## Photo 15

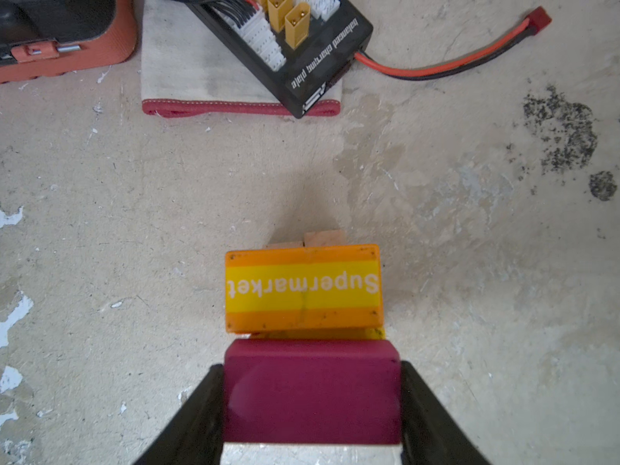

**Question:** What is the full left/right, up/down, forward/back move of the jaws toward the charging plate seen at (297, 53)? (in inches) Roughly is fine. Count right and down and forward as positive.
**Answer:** (+0, -4, +5)

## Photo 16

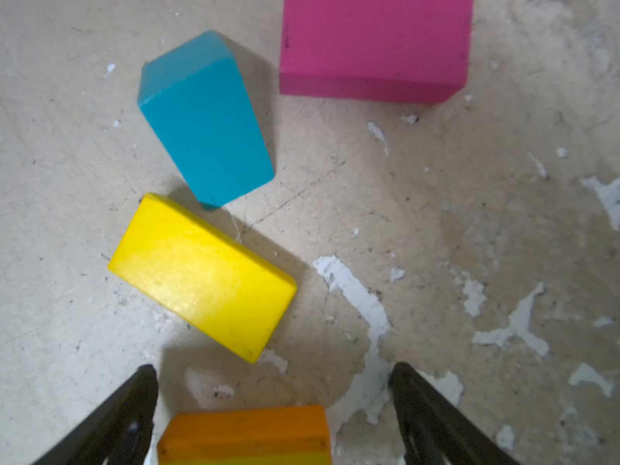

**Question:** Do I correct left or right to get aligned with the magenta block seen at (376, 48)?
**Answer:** right

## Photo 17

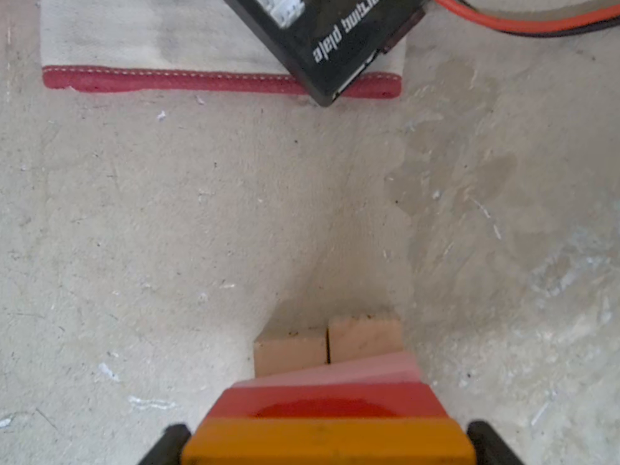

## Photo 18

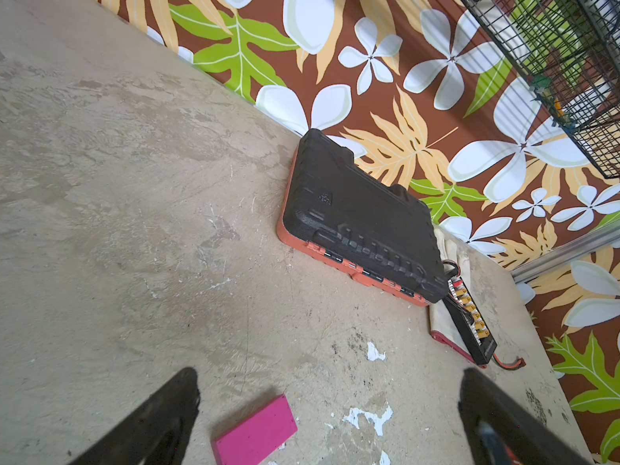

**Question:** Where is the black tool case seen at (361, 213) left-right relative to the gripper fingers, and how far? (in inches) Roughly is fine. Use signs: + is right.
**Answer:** +2

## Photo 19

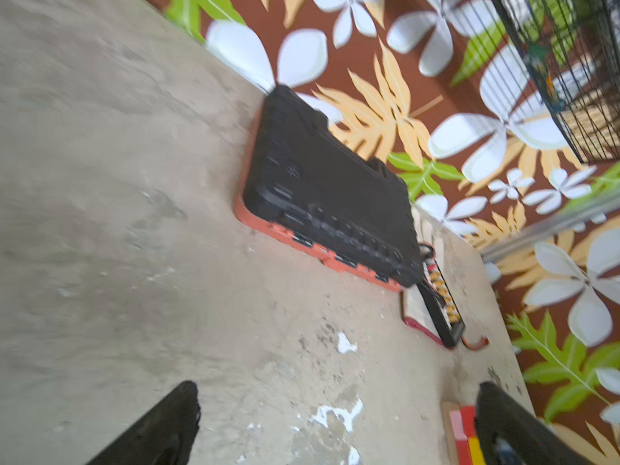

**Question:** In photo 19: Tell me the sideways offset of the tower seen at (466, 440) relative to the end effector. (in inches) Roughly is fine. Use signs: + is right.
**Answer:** +6

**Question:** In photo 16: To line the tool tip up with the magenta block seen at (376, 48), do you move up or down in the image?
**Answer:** up

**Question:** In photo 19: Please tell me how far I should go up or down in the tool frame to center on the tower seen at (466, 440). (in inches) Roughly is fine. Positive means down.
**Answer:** +11

